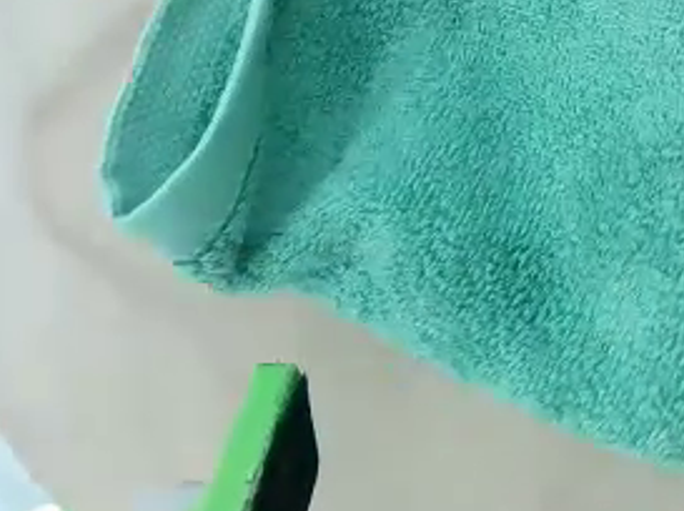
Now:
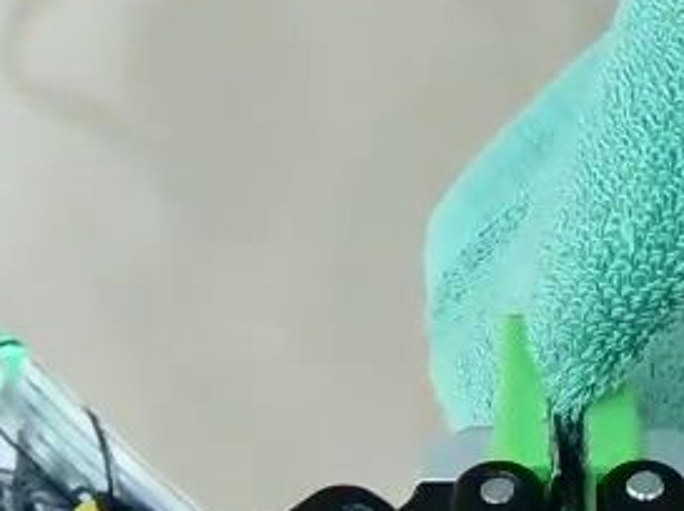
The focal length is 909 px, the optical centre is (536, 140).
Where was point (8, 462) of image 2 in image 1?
out of view
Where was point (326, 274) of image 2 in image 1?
out of view
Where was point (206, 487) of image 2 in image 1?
out of view
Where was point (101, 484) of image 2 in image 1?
out of view
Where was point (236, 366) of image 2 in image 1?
out of view
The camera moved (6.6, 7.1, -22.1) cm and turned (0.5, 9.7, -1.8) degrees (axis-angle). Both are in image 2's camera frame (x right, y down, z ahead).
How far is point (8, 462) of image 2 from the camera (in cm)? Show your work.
In image 1: out of view, so can't triangulate
Depth ≈ 82.5 cm
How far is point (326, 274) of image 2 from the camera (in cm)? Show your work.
In image 1: out of view, so can't triangulate
Depth ≈ 46.5 cm
